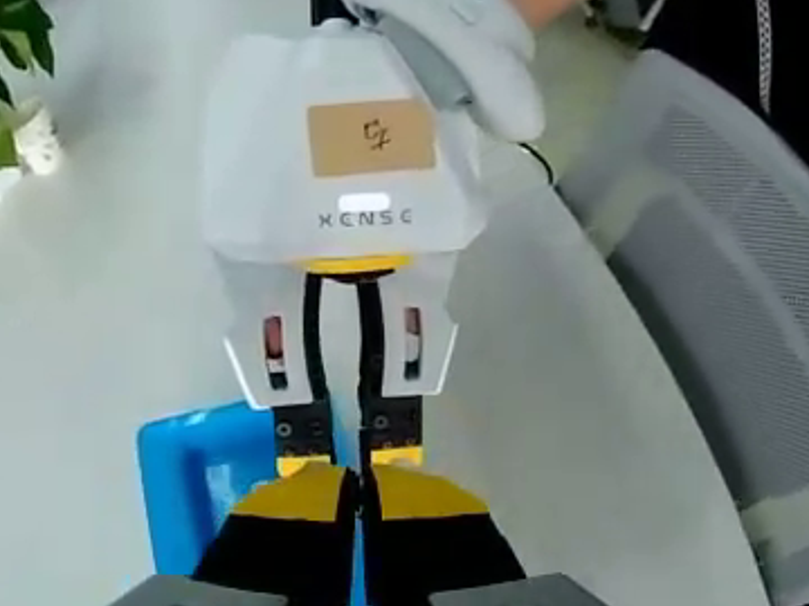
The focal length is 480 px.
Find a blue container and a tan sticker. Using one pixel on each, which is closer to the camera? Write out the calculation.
Blue container: pixel (203, 458), depth ≈ 28.7 cm
Tan sticker: pixel (358, 138), depth ≈ 9.5 cm
Compare the depths: 9.5 < 28.7
Closer: tan sticker
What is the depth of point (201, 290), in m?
0.373
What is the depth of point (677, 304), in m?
0.320
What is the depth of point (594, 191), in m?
0.386
